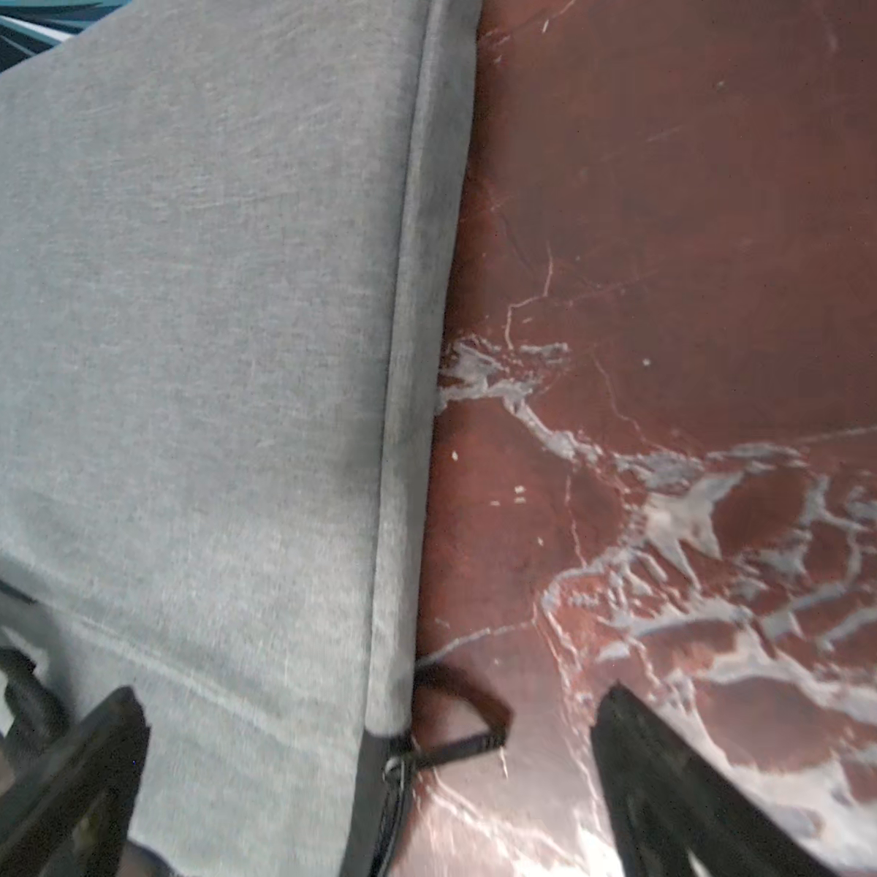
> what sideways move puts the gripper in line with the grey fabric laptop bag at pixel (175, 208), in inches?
Left: 2.7 inches.
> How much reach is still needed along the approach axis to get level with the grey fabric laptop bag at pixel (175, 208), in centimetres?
12.6 centimetres.
